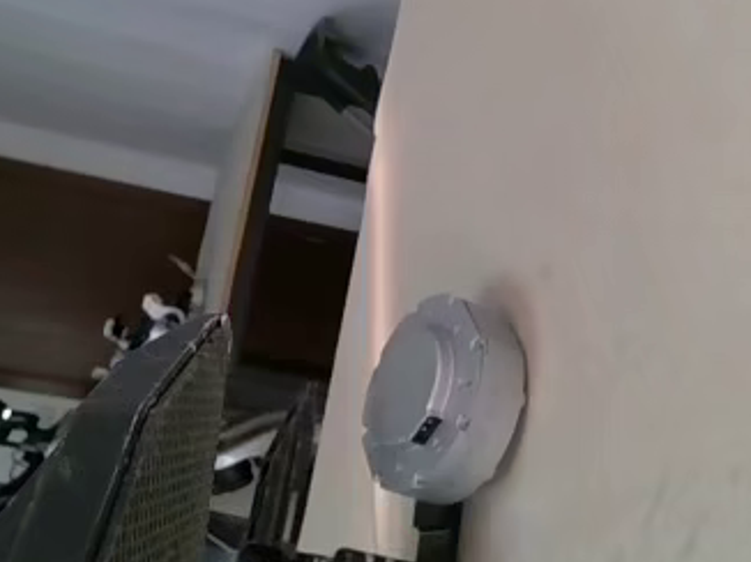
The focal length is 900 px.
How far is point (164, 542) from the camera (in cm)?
8.1
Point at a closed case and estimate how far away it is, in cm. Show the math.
Pixel: (445, 397)
Opposite edges: (407, 496), (485, 301)
Size in pixels = sqrt((485 - 407)**2 + (496 - 301)**2) = 210 px
Physical size ~ 9.0 cm
Depth = focal length * physical size / size in pixels = 900 * 9.0 / 210 = 38.6 cm
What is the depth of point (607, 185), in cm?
33.9
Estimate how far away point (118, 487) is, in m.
0.074
